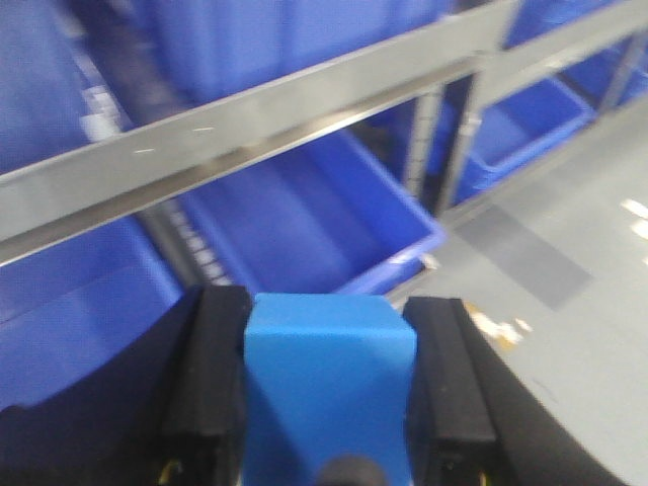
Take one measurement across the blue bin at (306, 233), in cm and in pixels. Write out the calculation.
True size: about 35.2 cm
Opposite edges: (225, 266), (406, 193)
Apparent size = sqrt((406 - 225)^2 + (266 - 193)^2) = 195 px
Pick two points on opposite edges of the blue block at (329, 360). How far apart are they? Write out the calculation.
True size: about 3.5 cm
Opposite edges: (328, 460), (331, 296)
Apparent size = sqrt((331 - 328)^2 + (460 - 296)^2) = 164 px
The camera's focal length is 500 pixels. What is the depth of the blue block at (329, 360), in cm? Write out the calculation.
Distance from the camera = focal length * true size / apparent size = 500 * 3.5 / 164 = 10.7 cm
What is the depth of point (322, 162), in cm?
107.5
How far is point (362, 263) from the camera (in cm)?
98.1
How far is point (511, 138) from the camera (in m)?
1.355
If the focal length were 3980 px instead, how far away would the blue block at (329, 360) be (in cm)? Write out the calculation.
Distance from the camera = focal length * true size / apparent size = 3980 * 3.5 / 164 = 84.9 cm
